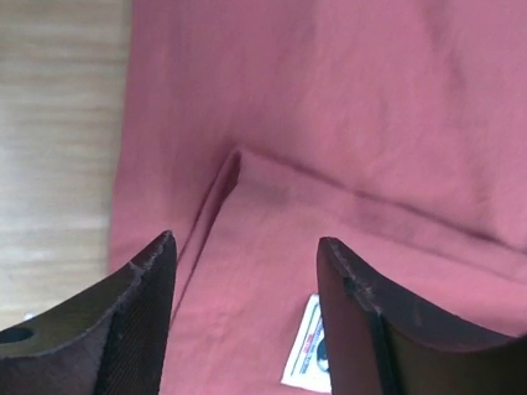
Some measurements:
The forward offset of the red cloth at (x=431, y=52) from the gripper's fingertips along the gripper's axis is 7.5 centimetres.
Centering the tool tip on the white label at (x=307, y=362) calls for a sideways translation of 2.4 centimetres right.
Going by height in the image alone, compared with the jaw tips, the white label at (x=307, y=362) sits lower.
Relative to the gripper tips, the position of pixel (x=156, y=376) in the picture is lower.
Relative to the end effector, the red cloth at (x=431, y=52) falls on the right.
